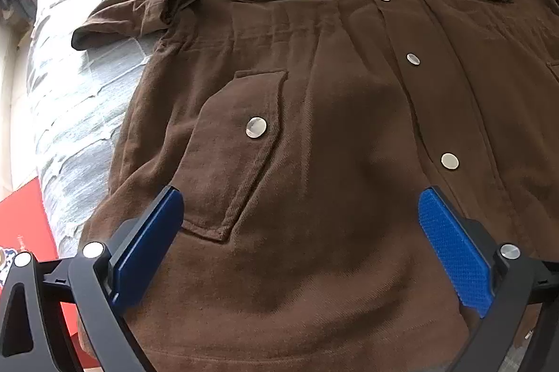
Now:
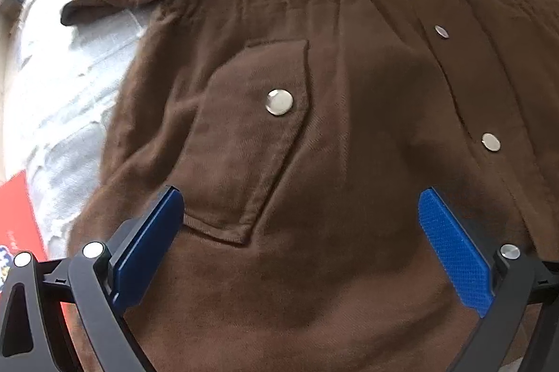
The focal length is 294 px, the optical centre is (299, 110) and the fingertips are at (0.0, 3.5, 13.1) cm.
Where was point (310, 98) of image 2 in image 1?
[281, 124]
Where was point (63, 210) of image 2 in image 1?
[76, 214]
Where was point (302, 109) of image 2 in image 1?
[274, 133]
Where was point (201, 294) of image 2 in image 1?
[187, 282]
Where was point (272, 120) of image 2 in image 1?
[250, 143]
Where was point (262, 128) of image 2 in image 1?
[241, 148]
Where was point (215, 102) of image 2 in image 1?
[205, 127]
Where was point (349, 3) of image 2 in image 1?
[327, 35]
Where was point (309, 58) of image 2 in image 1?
[283, 89]
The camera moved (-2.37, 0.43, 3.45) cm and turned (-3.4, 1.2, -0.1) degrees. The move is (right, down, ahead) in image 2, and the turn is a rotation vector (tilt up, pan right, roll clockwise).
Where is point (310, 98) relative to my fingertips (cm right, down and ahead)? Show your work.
Match in image 1: (281, 124)
Lens distortion: small
With the camera's turn undone = (281, 124) rotated by (3.4, -1.2, 0.1) degrees = (275, 107)
Disparity in x = 275 - 310 = -35 px
Pixels from centre = 275 - 299 = -24 px
Depth = (focal length × move right - pixels from centre × move ahead) / disparity = (294 × (-2.37) - (-24) × 3.45) / (-35) = (-696.78 - (-82.8)) / (-35) = -613.98 / (-35) = 17.5 cm
Right of the camera = (x - centre x) × depth / focal length = (310 - 299) × 17.5 / 294 = 0.7 cm
Down from the camera = (y - centre y) × depth / focal length = (98 - 110) × 17.5 / 294 = -0.7 cm
Offset = (right, down, depth) - fingertips = (0.7, -0.7, 17.5) - (0.0, 3.5, 13.1) = (0.7, -4.2, 4.4) cm
Between the fingers? no
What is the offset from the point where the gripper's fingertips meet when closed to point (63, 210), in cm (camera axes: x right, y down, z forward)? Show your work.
Match in image 1: (76, 214)
Lens distortion: too large to triangulate
Estimated depth ≈ 17.6 cm
Right of the camera ≈ -20.0 cm
Down from the camera ≈ 8.5 cm
Offset = (right, down, depth) - fingertips = (-20.0, 8.5, 17.6) - (0.0, 3.5, 13.1) = (-20.0, 5.0, 4.5) cm
Between the fingers? no
